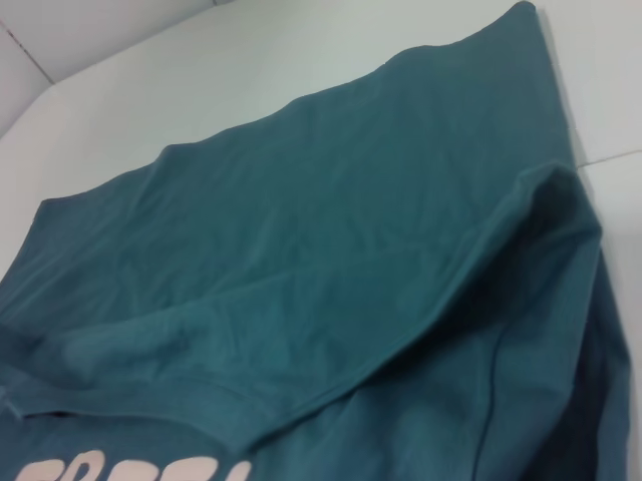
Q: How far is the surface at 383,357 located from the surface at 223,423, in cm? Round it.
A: A string stretched from the surface at 383,357 to the surface at 223,423 would measure 9 cm.
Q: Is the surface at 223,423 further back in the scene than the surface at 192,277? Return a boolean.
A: False
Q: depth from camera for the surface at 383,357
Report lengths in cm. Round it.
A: Looking through the camera, the surface at 383,357 is about 29 cm away.
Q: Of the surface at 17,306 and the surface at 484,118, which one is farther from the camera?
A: Looking at the surface at 484,118 and the surface at 17,306, the one further back is the surface at 17,306.
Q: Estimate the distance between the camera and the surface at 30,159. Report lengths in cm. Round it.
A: The distance between the lens and the surface at 30,159 is 84 cm.
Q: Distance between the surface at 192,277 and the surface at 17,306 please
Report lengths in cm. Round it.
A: Measured in 3D, the distance from the surface at 192,277 to the surface at 17,306 is 21 cm.
